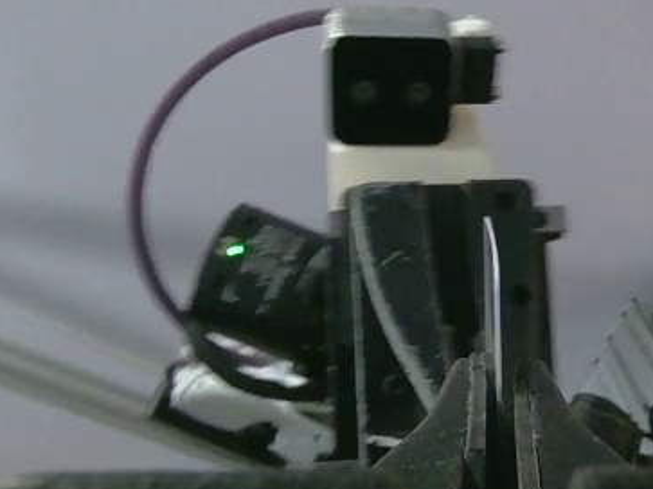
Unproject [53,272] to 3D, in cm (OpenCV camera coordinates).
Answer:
(-24.3, 2.4, 79.6)

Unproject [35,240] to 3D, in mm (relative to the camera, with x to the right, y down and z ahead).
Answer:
(-255, -5, 786)

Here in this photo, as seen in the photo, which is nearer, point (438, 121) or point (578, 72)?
point (438, 121)

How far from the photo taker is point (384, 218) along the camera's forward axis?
237 mm

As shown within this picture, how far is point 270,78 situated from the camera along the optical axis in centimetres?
70.9

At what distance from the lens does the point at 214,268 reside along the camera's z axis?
0.324 metres

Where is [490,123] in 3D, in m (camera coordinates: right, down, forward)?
(0.150, -0.111, 0.703)

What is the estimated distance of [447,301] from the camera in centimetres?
22.1

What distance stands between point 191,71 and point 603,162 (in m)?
0.375

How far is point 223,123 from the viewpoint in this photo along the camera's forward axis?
0.730m

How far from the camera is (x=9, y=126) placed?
754 millimetres

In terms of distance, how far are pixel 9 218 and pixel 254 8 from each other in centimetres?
29.3

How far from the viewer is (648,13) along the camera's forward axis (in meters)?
0.649

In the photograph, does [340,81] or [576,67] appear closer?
[340,81]

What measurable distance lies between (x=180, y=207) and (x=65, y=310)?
14.9cm

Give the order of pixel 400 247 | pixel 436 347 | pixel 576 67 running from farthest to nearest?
pixel 576 67 > pixel 400 247 > pixel 436 347

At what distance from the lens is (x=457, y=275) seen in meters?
0.227

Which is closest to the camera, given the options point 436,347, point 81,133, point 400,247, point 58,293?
point 436,347

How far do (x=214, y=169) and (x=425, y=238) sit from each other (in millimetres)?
532

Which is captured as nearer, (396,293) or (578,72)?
(396,293)

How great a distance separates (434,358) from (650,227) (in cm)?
57.9

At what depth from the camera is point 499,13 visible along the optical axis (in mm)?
671

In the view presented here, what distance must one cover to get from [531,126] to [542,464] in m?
0.651
